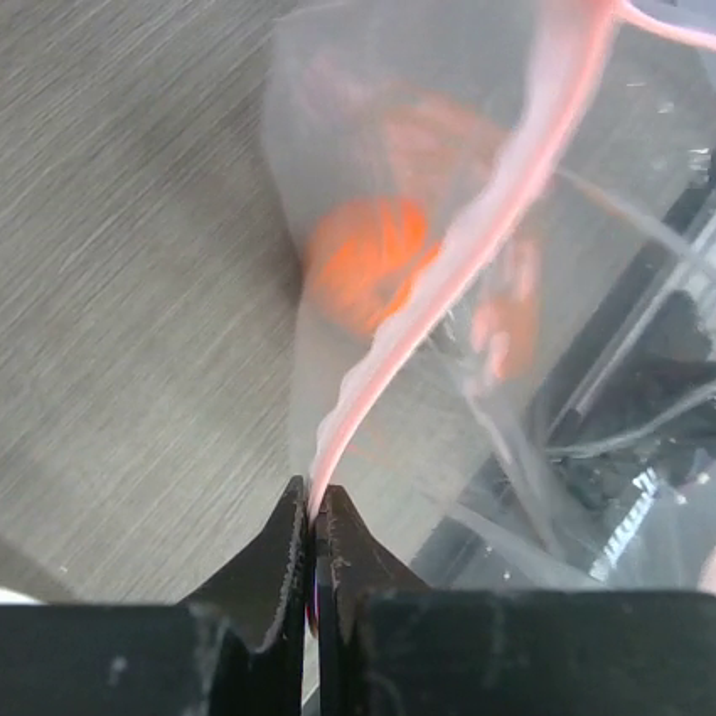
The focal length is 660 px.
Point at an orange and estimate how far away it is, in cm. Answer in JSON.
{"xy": [369, 248], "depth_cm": 38.0}
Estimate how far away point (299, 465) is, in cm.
39.9
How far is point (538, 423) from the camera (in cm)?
49.2
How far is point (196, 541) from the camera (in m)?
0.371
